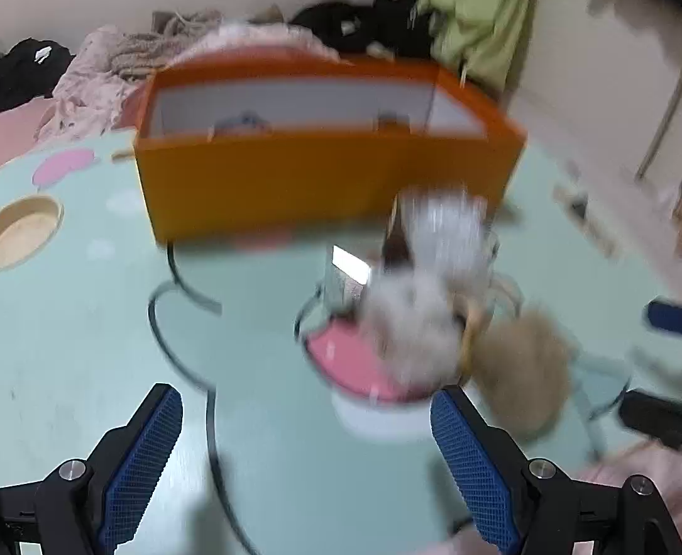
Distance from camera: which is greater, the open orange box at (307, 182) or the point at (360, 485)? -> open orange box at (307, 182)
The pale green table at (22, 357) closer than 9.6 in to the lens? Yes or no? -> yes
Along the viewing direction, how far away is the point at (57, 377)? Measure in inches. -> 5.8
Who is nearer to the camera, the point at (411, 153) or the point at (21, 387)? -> point at (21, 387)
